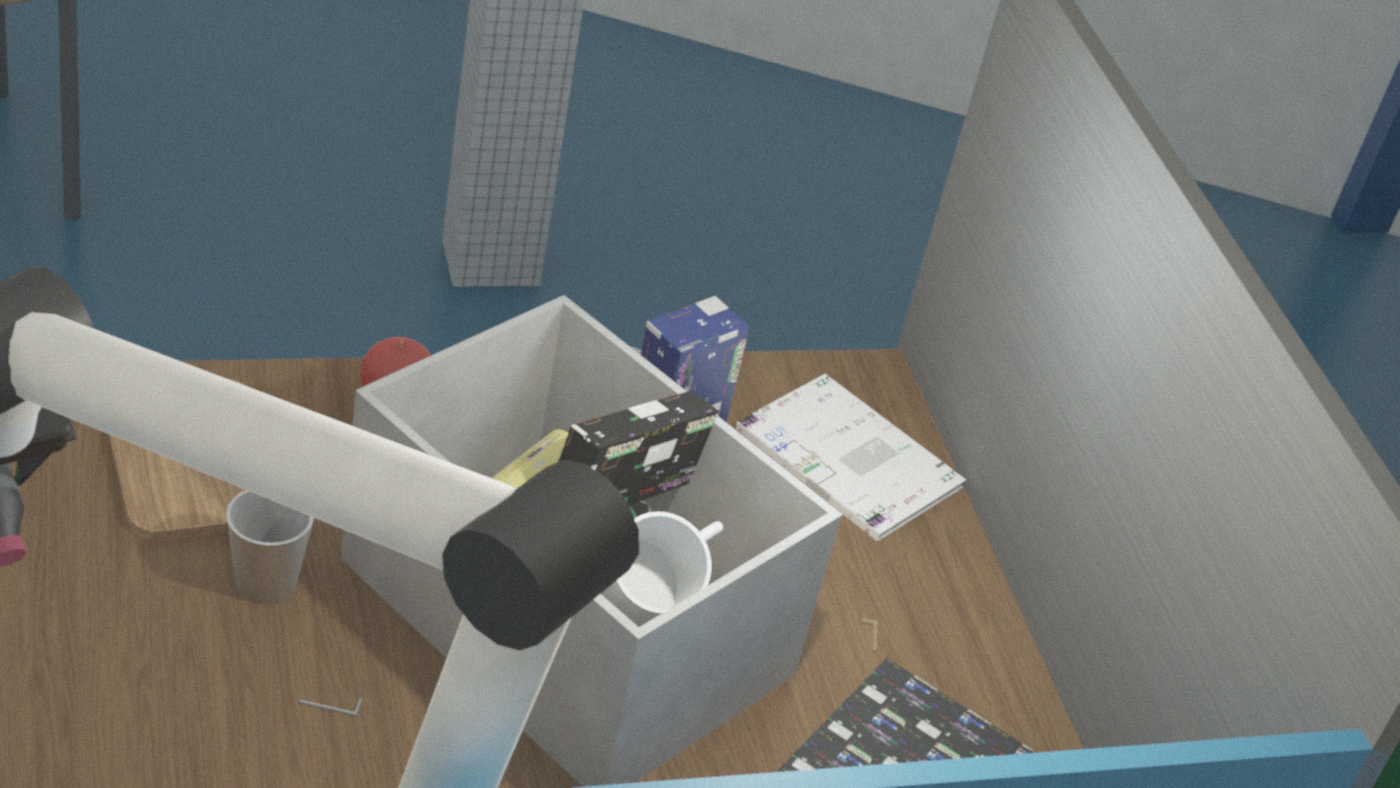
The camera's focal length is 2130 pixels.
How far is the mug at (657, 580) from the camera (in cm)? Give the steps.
Real size ~ 10.2 cm
Edge pixels: (637, 626), (685, 520)
Size in pixels = sqrt((685 - 637)**2 + (626 - 520)**2) = 116 px
Depth = focal length * real size / size in pixels = 2130 * 10.2 / 116 = 187.3 cm
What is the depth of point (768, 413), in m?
2.36
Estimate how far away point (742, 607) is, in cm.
190.0
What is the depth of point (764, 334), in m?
3.64
